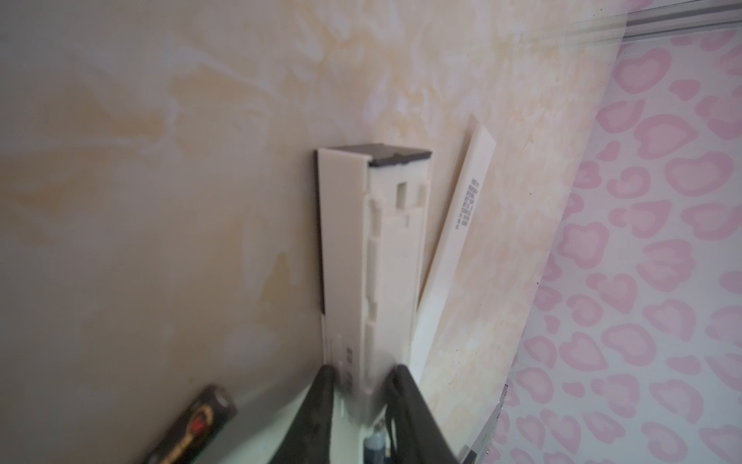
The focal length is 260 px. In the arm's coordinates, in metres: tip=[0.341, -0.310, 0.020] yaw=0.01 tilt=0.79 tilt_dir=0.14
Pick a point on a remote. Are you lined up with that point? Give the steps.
Remote: at (373, 261)
Spot straight below the gripper: (359, 381)
Gap right in the picture ≈ -0.003 m
Gap up in the picture ≈ 0.049 m
Picture right, in the arm's axes = (cos(yaw), sin(yaw)) = (cos(0.01), sin(0.01)) = (1.000, 0.010)
Picture up, in the arm's axes = (-sin(yaw), cos(yaw)) = (-0.010, 1.000)
Move = gap right × picture right + gap up × picture up = -0.003 × (1.000, 0.010) + 0.049 × (-0.010, 1.000) = (-0.003, 0.049) m
Target = tip + move = (0.341, -0.310) + (-0.003, 0.049) = (0.338, -0.261) m
Distance to move = √((-0.003)² + 0.049²) = 0.049 m
Lined up (within 0.02 m)? 0.049 ≥ 0.02, so no
